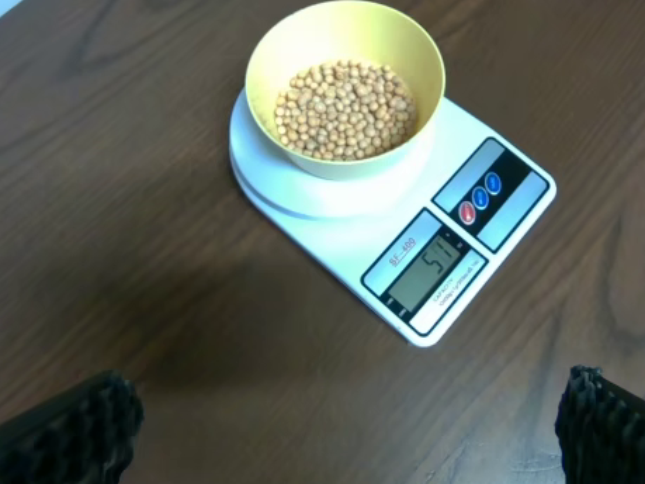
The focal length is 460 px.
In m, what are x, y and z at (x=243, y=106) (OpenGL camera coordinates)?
(-0.055, 0.095, -0.324)

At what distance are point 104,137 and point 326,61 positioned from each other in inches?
7.53

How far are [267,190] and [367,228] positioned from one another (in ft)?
0.229

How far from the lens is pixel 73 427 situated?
0.081 meters

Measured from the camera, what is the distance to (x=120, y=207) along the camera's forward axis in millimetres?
351

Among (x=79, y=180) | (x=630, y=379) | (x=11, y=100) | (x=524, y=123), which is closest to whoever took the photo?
(x=630, y=379)

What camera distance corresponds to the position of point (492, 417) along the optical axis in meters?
0.272

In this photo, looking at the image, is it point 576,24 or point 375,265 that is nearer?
point 375,265

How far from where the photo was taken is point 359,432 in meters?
0.278

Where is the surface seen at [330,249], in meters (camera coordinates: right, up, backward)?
(0.006, -0.005, -0.297)

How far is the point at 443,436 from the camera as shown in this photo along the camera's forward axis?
0.890ft

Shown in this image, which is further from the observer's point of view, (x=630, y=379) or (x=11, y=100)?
(x=11, y=100)

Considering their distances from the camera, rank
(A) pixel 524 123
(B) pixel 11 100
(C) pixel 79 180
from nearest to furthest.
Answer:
(A) pixel 524 123
(C) pixel 79 180
(B) pixel 11 100

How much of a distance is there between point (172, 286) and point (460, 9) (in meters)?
0.327

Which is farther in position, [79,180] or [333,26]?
[79,180]

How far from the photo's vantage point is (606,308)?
0.938ft

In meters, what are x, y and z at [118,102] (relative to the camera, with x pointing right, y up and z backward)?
(-0.168, 0.115, -0.386)

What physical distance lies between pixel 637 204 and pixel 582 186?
3.9 centimetres

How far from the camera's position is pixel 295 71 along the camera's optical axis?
311mm

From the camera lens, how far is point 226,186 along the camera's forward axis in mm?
347

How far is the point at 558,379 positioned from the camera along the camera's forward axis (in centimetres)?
27.5

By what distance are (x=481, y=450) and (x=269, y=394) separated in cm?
13.4

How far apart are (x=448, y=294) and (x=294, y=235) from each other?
0.351 feet
